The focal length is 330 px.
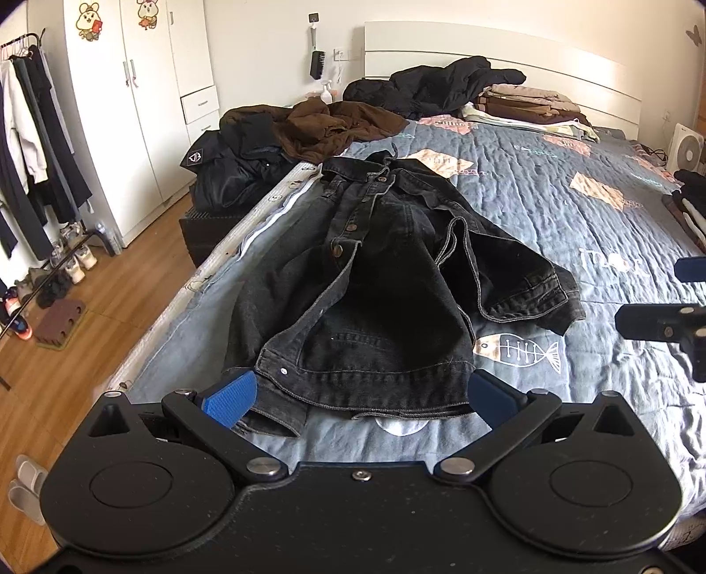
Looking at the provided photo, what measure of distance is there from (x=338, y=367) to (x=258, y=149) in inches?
38.18

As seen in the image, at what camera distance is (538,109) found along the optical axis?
1.091 meters

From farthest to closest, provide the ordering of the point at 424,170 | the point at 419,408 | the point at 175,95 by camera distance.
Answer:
the point at 175,95, the point at 424,170, the point at 419,408

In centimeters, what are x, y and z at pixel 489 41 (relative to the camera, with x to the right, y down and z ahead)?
(67.0, -132.6, 128.4)

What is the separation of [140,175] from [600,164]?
215.8cm

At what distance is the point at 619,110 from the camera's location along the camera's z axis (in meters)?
1.256

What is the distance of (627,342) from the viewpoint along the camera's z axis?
14.27 inches

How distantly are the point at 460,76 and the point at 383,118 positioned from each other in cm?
52.5

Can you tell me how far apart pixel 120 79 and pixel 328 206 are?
62.30 inches

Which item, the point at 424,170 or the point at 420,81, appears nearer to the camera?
the point at 424,170

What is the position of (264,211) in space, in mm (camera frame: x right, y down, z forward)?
(-214, -177, 691)

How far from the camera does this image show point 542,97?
1.101 meters

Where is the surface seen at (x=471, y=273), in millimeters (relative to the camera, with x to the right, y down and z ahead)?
(131, -24, 386)

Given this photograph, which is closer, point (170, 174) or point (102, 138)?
point (102, 138)

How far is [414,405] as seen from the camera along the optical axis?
0.985ft

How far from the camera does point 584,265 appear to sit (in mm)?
496

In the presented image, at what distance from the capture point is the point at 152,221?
1.618m

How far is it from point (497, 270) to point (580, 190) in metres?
0.551

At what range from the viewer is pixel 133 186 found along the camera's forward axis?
142.2cm

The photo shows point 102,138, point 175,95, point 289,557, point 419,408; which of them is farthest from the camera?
point 175,95

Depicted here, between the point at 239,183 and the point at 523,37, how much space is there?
1.615 meters

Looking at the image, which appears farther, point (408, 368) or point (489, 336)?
point (489, 336)

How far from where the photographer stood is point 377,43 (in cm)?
144.5
